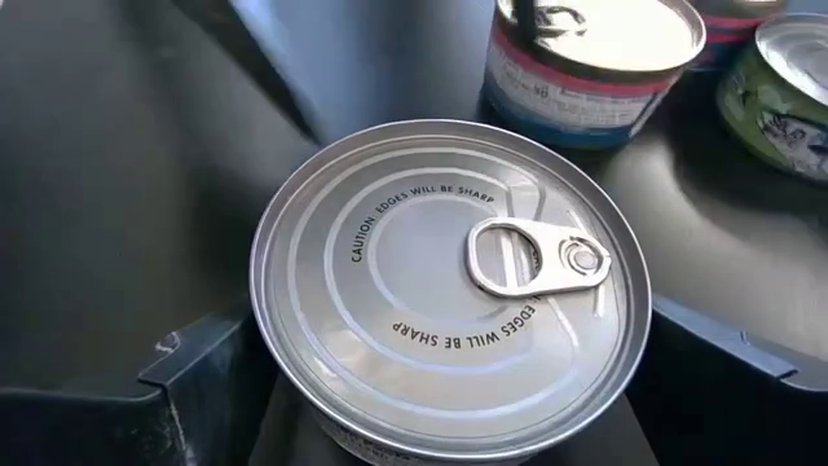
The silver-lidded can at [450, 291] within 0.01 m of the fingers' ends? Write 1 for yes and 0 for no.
0
